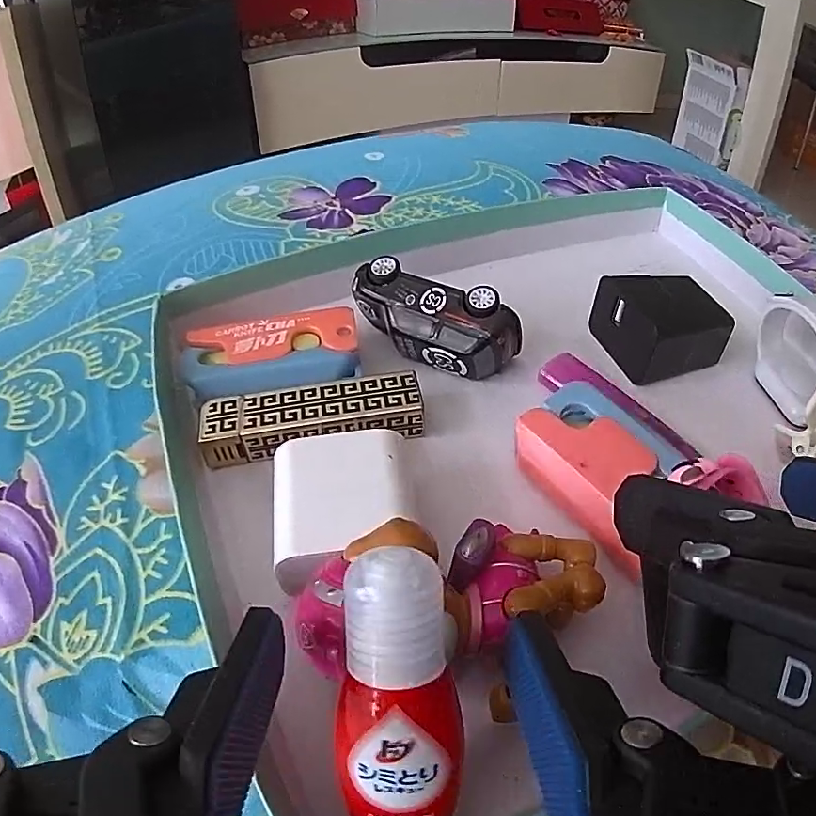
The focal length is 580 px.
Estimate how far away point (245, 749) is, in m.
0.086
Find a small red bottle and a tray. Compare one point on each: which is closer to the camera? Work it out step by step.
Small red bottle: pixel (397, 700), depth ≈ 10.2 cm
Tray: pixel (543, 255), depth ≈ 28.0 cm
Compare the depths: 10.2 < 28.0
Closer: small red bottle
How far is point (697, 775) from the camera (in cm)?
6.6
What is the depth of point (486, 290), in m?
0.206
